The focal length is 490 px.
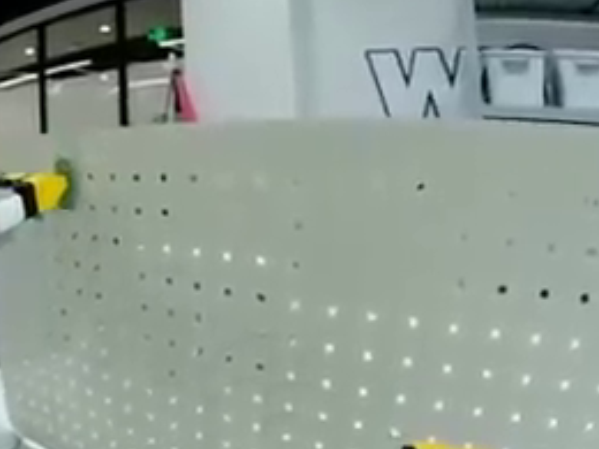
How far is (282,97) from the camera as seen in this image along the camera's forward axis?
260.1 cm

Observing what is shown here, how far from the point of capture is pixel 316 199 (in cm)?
29.4

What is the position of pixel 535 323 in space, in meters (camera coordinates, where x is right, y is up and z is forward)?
(0.139, -0.054, 0.252)

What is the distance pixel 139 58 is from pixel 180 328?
3899 mm

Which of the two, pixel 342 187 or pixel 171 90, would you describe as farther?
pixel 171 90

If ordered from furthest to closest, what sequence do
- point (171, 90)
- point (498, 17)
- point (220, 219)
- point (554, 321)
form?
point (171, 90)
point (498, 17)
point (220, 219)
point (554, 321)

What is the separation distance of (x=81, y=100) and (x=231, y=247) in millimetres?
4358

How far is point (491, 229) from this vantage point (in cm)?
25.7

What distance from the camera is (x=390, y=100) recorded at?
2.664m

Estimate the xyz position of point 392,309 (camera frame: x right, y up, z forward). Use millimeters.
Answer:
(57, -50, 286)

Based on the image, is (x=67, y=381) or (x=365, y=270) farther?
(x=67, y=381)

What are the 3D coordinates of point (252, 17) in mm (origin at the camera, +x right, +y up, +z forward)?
(-215, 1163, 2566)

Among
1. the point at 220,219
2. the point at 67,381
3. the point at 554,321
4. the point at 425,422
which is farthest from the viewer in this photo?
the point at 67,381

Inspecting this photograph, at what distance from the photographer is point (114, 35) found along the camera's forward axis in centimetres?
380.9

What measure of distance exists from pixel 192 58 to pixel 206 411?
2710mm

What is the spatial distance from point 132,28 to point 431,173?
410.4 cm

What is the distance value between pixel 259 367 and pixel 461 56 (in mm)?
2538

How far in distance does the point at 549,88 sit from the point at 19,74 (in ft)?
15.206

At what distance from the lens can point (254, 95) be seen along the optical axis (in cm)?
265.3

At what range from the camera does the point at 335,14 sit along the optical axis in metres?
2.679

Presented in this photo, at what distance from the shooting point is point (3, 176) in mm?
409

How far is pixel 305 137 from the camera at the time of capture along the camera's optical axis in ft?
0.952

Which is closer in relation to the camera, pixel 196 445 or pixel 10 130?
pixel 196 445
